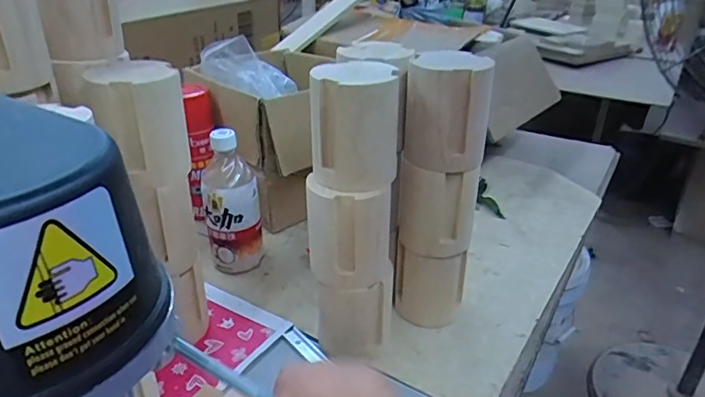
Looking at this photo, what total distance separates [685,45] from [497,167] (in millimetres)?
2015

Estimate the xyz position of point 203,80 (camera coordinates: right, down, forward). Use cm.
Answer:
(-21.6, -17.1, 75.7)

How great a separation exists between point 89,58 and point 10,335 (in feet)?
1.40

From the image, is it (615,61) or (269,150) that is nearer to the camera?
(269,150)

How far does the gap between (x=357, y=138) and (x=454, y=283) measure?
23.2 centimetres

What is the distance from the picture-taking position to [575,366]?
1.50 m

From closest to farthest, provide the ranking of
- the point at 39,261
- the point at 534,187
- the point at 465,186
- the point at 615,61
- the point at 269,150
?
the point at 39,261, the point at 465,186, the point at 269,150, the point at 534,187, the point at 615,61

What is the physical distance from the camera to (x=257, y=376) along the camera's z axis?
534 mm

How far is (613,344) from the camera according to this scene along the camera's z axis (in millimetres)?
1520

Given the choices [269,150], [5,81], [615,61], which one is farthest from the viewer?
[615,61]

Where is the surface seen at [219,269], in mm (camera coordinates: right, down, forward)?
(-175, 94, 690)

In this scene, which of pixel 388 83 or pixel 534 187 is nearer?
pixel 388 83

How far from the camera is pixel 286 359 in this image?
0.56 metres

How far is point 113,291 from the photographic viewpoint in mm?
157

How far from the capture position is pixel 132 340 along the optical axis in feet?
0.53

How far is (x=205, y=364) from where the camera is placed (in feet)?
0.84

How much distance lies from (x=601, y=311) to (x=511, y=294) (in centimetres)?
123.2

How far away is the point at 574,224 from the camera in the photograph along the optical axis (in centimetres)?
81.5

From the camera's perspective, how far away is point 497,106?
0.91m

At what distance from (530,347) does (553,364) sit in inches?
39.80

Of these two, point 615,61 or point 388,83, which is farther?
point 615,61

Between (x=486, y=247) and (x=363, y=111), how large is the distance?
39.2 centimetres

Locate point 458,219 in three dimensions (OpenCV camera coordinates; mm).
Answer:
(110, 22, 544)
